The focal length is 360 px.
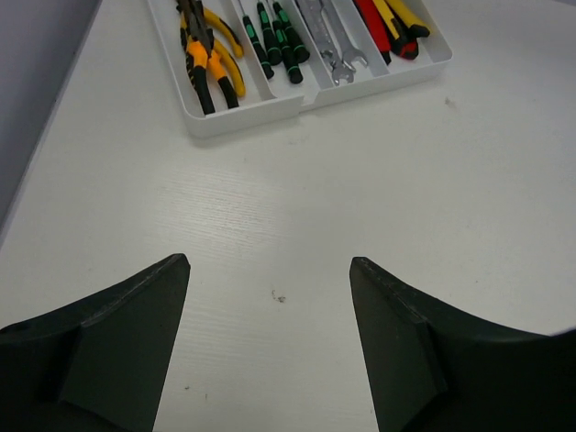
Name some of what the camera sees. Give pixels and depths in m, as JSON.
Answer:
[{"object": "white wood-grain table", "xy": [268, 207], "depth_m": 0.404}, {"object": "flat translucent white plastic tray", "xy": [259, 116], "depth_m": 0.413}]

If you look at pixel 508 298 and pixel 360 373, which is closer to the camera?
pixel 360 373

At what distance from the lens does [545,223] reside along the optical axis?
0.458m

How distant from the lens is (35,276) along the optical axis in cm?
34.4

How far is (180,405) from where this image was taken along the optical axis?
13.01 inches

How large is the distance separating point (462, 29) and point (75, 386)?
64.0cm

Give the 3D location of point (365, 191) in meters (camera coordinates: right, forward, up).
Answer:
(0.093, 0.430, 0.029)

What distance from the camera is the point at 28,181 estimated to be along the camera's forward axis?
0.371 metres

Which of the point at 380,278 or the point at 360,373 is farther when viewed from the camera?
the point at 360,373

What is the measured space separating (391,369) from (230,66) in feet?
1.360

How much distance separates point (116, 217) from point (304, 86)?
0.897 ft

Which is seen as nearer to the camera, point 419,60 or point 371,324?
point 371,324

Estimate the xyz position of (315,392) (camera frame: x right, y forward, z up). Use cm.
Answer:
(2.7, 35.4, -17.6)

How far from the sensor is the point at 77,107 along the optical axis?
404 millimetres

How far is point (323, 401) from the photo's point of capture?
0.352m

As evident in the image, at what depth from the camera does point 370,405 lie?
358 mm

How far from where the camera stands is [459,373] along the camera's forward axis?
2.35 inches

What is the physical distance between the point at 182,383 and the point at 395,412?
29.7 cm
